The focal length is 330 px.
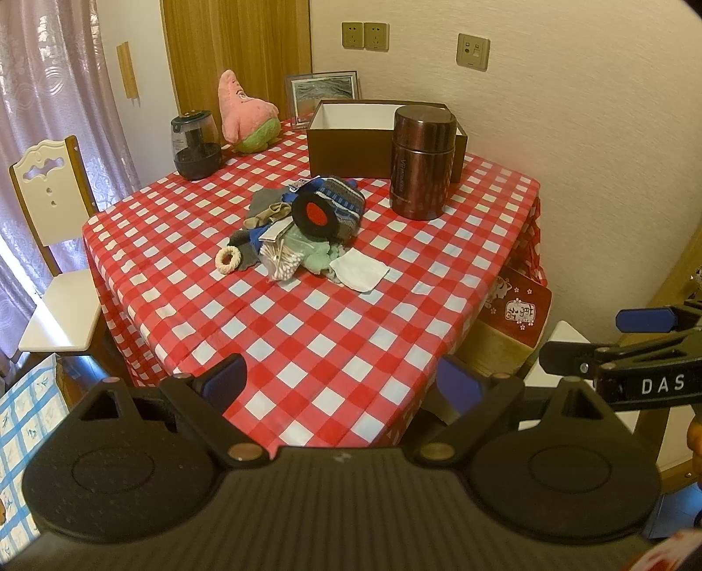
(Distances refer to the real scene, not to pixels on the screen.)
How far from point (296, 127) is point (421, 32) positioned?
47.2 centimetres

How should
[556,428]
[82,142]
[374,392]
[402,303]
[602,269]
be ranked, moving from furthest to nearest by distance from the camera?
[82,142] > [602,269] > [402,303] > [374,392] > [556,428]

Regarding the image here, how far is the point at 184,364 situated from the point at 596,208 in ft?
3.128

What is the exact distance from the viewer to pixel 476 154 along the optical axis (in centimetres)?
81.1

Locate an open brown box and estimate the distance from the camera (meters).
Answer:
(377, 136), 0.629 meters

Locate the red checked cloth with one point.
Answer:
(307, 334)

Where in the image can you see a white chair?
[48,246]

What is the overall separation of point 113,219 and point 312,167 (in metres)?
0.492

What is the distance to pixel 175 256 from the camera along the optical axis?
53.4 centimetres

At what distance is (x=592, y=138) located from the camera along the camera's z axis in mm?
562

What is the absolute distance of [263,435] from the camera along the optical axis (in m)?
0.316

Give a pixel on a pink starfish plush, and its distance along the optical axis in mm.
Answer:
[246,114], 741 mm

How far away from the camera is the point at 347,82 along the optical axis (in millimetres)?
875

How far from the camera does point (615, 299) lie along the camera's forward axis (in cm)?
72.1

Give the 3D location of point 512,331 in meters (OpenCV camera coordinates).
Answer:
(0.398, 0.124, 0.693)

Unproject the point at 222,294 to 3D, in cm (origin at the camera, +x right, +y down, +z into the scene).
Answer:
(-18.1, 2.4, 46.8)

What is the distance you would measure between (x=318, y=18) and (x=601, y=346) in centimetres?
115.0

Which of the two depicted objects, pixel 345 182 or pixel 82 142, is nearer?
pixel 345 182

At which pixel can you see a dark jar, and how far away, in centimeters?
(195, 147), 69.5 centimeters

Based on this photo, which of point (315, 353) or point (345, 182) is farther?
point (345, 182)

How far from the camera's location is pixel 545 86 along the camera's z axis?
56.9 centimetres

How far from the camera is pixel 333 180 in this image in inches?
23.42

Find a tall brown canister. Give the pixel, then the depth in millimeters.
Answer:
(421,163), 515 millimeters
